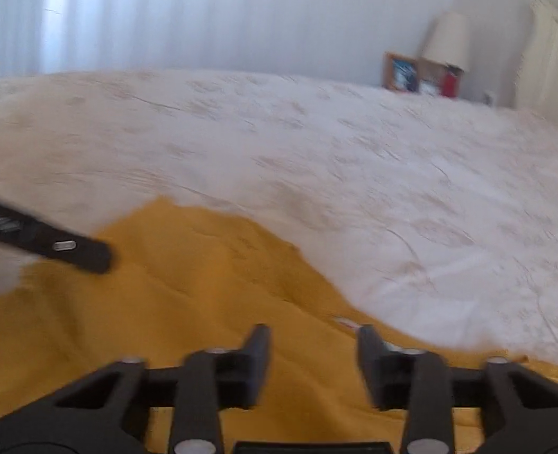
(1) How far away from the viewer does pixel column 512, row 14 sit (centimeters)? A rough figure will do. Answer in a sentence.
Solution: Pixel column 512, row 14 sits 119cm from the camera.
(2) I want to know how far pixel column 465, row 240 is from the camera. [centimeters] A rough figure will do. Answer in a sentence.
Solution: The range from the camera to pixel column 465, row 240 is 34cm.
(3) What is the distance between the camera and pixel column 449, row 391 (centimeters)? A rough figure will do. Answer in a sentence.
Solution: Measured from the camera, pixel column 449, row 391 is 7cm away.
